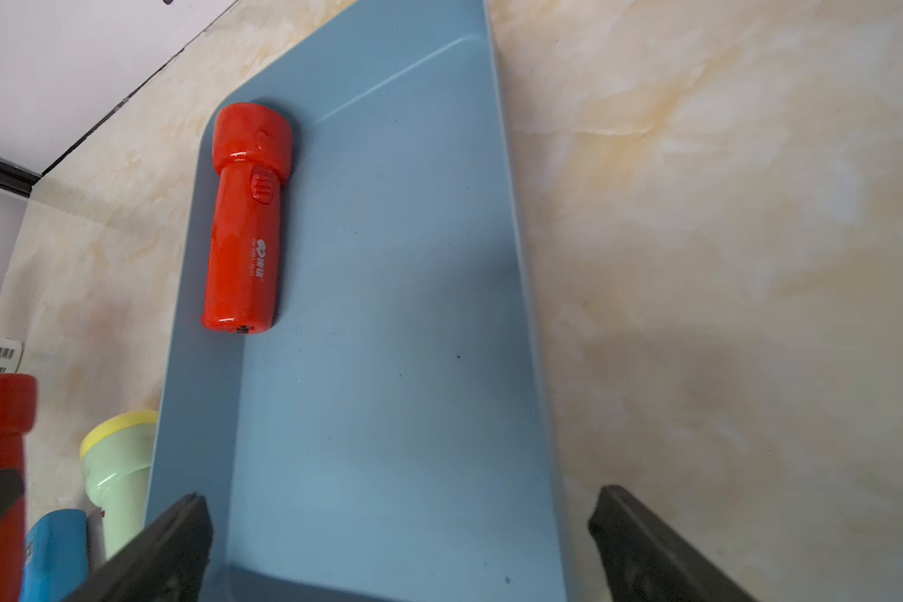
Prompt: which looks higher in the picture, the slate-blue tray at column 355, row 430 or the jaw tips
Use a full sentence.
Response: The slate-blue tray at column 355, row 430 is higher in the picture.

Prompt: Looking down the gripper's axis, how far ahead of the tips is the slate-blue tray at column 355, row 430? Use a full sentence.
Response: The forward distance from the fingertips along the gripper's axis to the slate-blue tray at column 355, row 430 is 74 millimetres.

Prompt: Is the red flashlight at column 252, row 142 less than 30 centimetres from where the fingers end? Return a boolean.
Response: True

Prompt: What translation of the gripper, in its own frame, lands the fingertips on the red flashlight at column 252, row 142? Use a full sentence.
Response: Move the gripper 85 millimetres to the left, 57 millimetres up and 168 millimetres forward.

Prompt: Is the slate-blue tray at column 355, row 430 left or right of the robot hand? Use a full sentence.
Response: With respect to the fingers, the slate-blue tray at column 355, row 430 is located on the left.

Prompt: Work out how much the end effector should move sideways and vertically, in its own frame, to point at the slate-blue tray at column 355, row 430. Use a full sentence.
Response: It's 23 millimetres to the left and 47 millimetres down in the gripper's frame.

